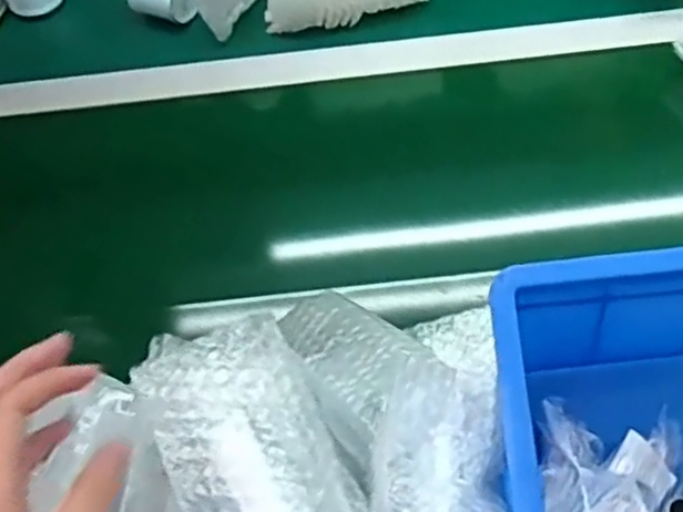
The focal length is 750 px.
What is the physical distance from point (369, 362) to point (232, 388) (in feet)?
0.377

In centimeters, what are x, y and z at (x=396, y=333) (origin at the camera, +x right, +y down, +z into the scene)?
(4.3, 5.5, 55.0)

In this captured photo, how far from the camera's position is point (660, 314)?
0.491 metres

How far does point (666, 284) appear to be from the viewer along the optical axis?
0.448 m

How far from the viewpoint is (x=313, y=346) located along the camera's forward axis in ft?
1.832

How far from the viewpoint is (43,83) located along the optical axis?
0.883m

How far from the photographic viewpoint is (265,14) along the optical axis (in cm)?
82.1

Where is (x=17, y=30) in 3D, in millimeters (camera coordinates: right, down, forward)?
(-362, -261, 910)

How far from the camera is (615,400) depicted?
1.832ft

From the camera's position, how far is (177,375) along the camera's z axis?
0.431m

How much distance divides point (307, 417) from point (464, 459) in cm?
9.0

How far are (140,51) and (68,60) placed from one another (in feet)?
0.266

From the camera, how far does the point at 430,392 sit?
0.412 metres

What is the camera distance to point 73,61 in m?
0.910

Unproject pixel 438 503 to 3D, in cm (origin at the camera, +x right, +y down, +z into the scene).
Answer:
(5.1, 12.4, 38.5)
